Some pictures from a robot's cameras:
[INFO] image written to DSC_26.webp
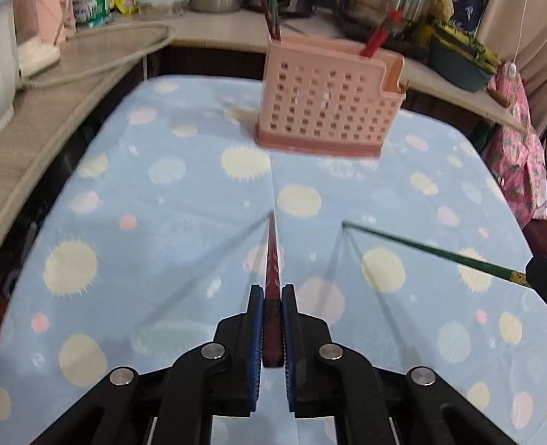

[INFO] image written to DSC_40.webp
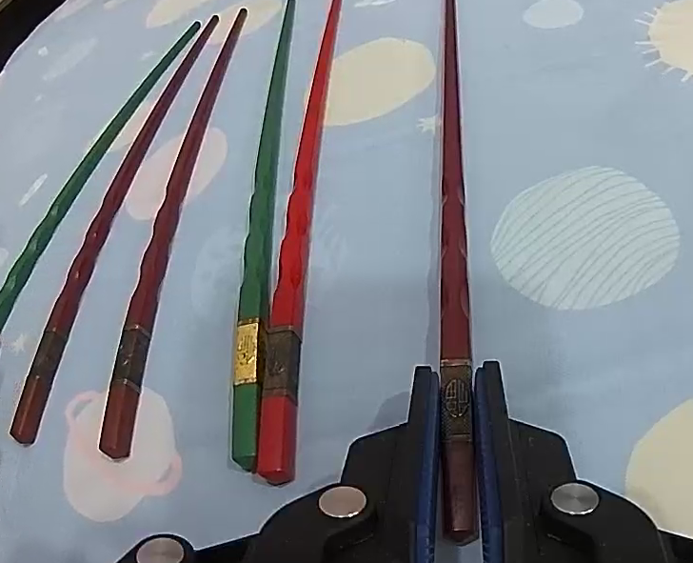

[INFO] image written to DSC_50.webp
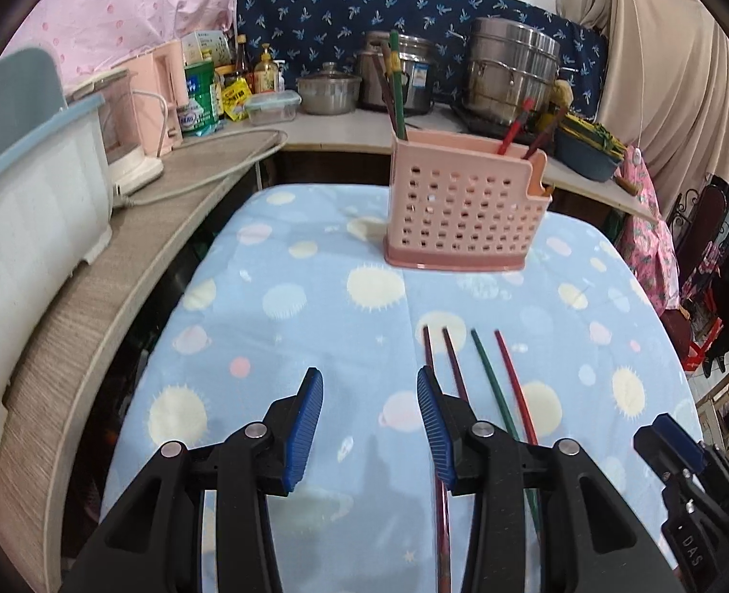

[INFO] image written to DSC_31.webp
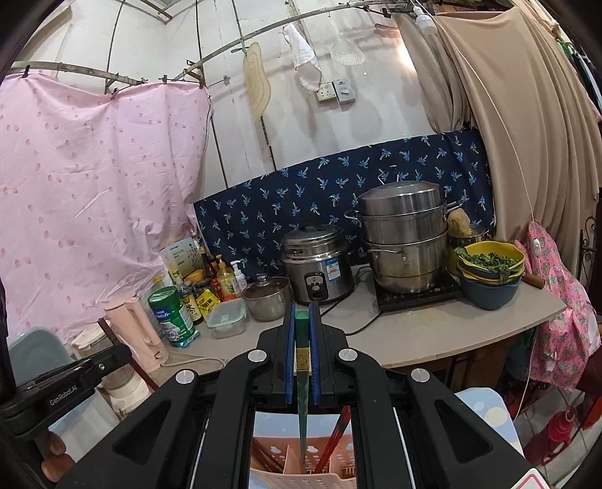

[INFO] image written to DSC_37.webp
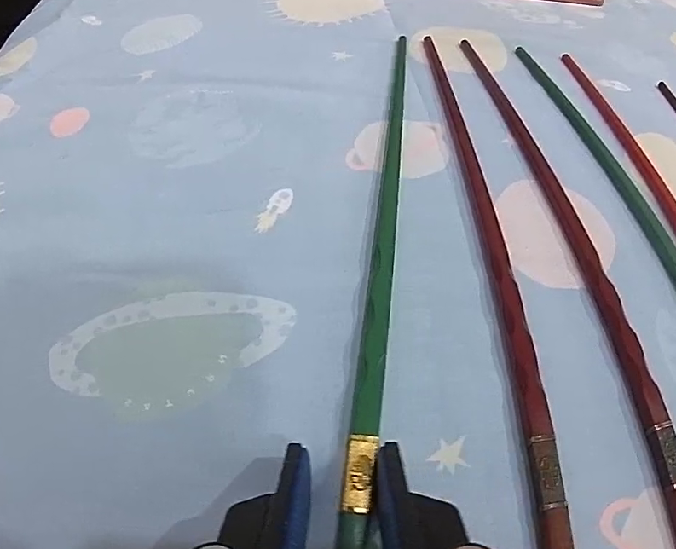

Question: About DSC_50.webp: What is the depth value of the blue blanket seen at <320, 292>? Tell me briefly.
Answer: About 306 millimeters from the camera.

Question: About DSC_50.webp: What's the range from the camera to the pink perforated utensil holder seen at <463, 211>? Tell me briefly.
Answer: Close to 282 millimeters.

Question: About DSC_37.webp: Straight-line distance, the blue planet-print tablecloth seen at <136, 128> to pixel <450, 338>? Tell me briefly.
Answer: 153 millimeters

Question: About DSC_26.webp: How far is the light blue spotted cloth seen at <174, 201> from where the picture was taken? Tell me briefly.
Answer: It's 310 millimeters away.

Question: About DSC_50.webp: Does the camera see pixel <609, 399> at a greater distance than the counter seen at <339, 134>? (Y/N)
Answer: N

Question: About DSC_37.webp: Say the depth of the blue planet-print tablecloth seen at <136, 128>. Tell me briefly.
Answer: It's about 205 millimeters away.

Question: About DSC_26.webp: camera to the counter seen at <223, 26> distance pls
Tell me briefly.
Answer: 623 millimeters from the camera.

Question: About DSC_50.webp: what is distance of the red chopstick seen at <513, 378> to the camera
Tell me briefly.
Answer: The depth is 239 millimeters.

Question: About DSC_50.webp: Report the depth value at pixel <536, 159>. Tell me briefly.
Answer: Pixel <536, 159> sits about 289 millimeters away.

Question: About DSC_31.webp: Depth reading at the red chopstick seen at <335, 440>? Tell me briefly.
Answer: The camera is 225 millimeters from the red chopstick seen at <335, 440>.

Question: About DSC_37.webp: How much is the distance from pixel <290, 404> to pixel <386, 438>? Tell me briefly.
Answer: It's about 27 millimeters.

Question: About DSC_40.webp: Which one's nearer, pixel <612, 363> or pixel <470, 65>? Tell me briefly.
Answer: It looks like pixel <612, 363> is nearer.

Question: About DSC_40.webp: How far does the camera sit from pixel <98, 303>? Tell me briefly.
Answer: 192 millimeters.

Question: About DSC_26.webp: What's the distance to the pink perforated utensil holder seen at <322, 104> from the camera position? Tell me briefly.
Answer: Looks like 346 millimeters.

